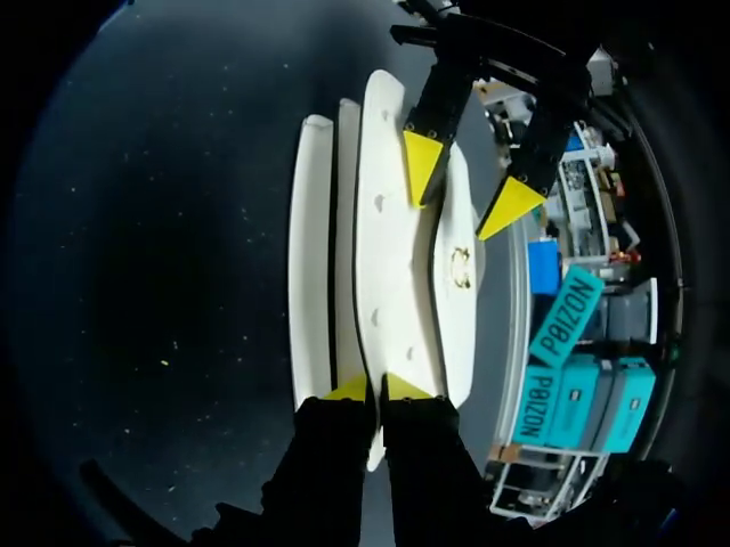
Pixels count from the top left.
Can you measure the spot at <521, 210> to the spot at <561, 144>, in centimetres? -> Looks like 4.5 centimeters.
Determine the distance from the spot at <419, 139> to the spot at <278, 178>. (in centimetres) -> About 7.7 centimeters.
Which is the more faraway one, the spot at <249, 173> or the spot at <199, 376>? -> That's the spot at <249, 173>.
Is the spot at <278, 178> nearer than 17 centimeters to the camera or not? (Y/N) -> Y
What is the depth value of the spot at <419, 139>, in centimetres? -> Close to 10.2 centimeters.
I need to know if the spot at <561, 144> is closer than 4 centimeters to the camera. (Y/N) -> N
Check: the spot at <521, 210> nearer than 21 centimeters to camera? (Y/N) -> Y
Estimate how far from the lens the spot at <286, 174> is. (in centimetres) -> Looks like 12.0 centimeters.
